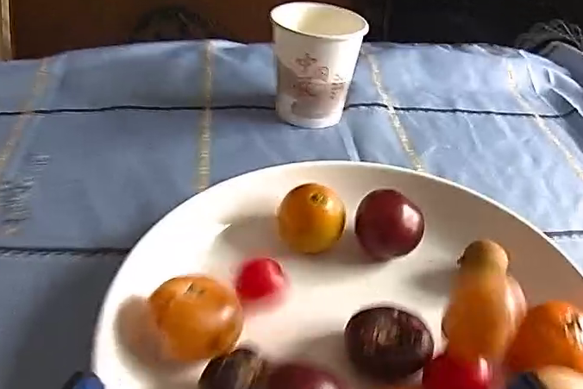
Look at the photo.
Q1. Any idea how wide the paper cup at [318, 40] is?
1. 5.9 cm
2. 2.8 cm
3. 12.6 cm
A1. 1

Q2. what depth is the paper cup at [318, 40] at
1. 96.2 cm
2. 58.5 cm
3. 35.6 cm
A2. 3

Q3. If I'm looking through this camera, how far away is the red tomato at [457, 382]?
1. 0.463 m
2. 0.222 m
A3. 2

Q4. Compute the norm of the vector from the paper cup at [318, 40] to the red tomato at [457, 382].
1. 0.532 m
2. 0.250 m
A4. 2

